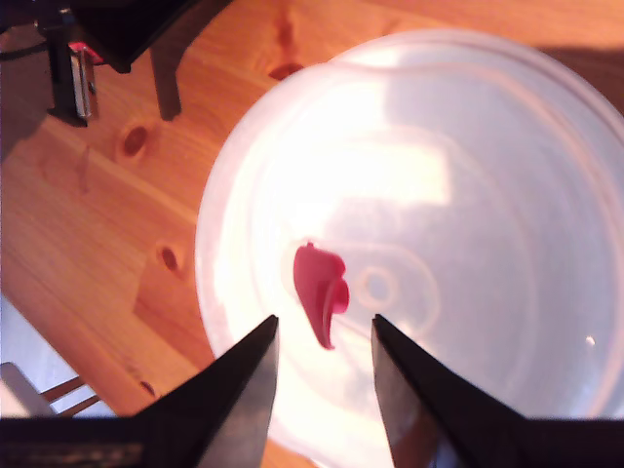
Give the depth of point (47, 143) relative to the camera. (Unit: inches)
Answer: 14.3 inches
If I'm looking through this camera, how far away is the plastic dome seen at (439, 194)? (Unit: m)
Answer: 0.194 metres
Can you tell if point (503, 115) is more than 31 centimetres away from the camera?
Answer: No
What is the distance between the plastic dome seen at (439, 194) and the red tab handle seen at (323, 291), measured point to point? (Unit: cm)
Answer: 7.1 centimetres
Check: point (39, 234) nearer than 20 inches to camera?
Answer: Yes
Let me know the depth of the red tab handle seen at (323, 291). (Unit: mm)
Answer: 216 millimetres
